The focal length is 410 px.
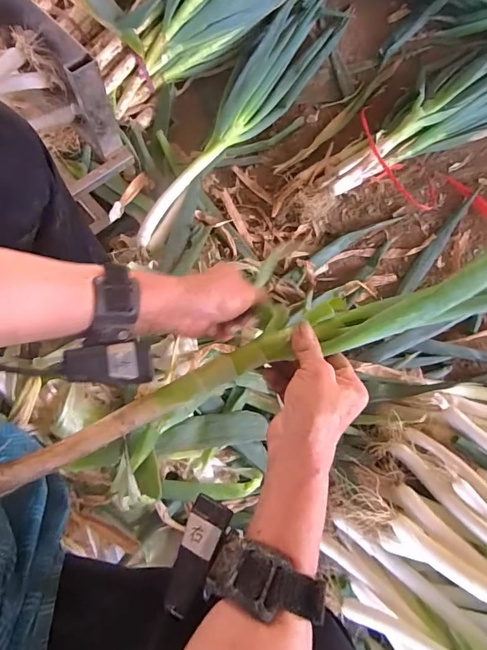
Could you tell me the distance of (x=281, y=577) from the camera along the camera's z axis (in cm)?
27.9

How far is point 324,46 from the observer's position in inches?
37.68

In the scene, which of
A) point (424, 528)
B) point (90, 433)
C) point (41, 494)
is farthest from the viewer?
point (424, 528)

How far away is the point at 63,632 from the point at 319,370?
26.9cm

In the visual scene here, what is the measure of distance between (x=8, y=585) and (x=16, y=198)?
1.117 feet

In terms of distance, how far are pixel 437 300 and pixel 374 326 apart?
0.061m

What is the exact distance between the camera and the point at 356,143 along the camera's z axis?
90.4 centimetres

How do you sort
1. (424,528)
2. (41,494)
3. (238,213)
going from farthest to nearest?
(238,213), (424,528), (41,494)

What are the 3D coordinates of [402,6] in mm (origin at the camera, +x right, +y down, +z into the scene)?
(426, -866, 1007)

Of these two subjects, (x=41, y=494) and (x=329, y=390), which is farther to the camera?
(x=41, y=494)

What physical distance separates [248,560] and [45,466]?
0.185 m

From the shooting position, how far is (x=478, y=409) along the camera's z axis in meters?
0.737

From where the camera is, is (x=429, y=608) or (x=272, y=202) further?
(x=272, y=202)

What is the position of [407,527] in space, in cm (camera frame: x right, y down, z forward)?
(22.4, 26.7, 61.4)

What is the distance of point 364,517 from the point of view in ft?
2.030

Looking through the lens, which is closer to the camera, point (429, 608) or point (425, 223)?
point (429, 608)

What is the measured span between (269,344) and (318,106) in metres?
0.794

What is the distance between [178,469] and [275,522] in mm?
286

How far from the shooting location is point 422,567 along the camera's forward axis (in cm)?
68.3

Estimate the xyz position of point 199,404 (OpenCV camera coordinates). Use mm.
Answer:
(-64, 102, 592)

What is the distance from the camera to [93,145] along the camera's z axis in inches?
25.43

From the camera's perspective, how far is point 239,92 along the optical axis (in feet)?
2.780

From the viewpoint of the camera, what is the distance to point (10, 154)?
1.285ft
